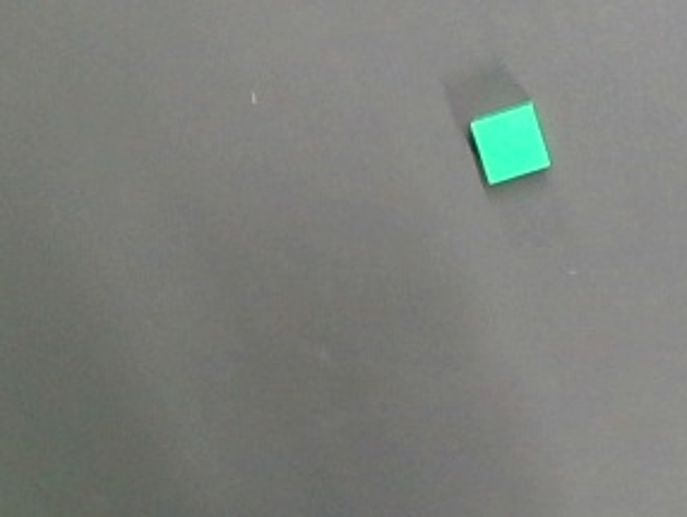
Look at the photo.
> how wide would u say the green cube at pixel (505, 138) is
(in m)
0.035 m
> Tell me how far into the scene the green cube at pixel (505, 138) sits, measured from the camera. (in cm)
50.9 cm
